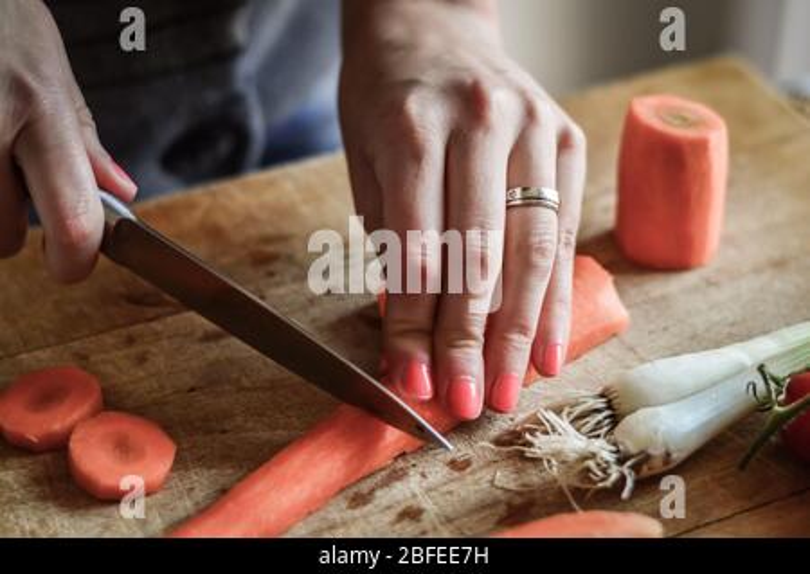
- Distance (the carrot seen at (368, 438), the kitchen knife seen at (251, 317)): 5.8 centimeters
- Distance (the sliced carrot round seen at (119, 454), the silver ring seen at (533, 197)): 17.1 centimeters
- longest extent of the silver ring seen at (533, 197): 1.9 centimeters
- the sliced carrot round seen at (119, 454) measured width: 3.6 centimeters
